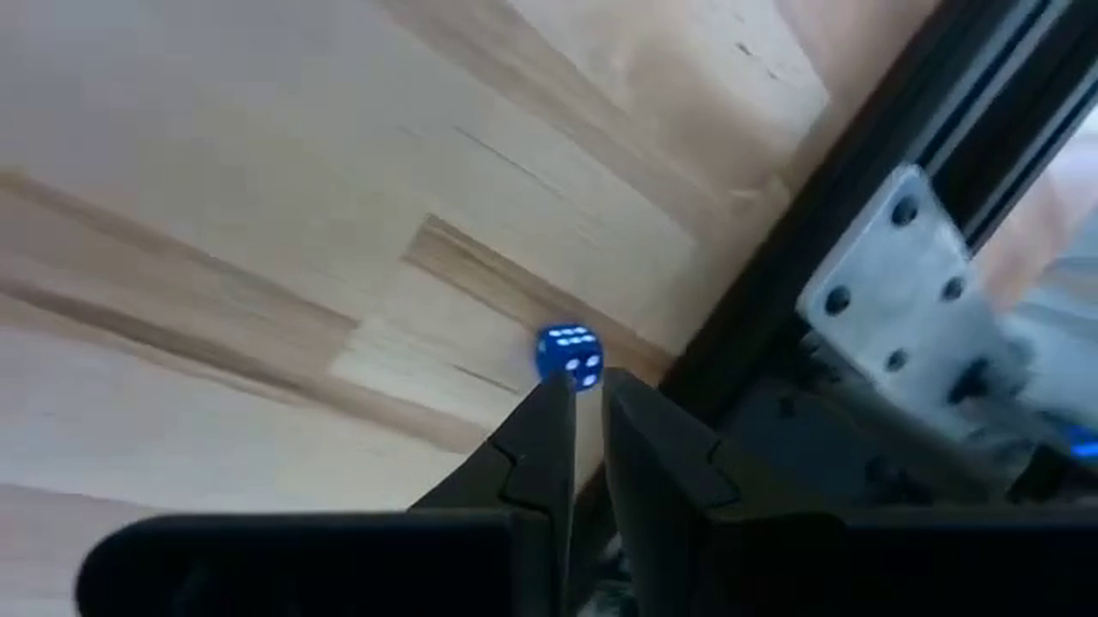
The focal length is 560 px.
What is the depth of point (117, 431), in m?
0.11
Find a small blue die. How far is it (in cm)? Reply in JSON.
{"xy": [570, 353], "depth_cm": 14.9}
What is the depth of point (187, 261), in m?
0.11
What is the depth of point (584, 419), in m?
0.17
